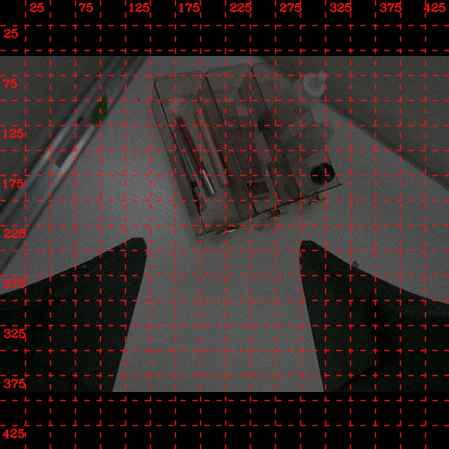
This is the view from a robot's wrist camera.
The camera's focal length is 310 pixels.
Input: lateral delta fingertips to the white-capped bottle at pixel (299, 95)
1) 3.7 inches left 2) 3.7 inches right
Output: 2)
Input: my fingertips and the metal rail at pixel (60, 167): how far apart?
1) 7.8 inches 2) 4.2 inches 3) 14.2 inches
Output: 3)
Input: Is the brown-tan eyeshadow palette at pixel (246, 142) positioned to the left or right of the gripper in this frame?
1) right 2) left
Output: 1)
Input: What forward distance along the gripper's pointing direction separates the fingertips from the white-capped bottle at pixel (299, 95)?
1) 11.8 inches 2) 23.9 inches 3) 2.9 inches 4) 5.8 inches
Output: 1)
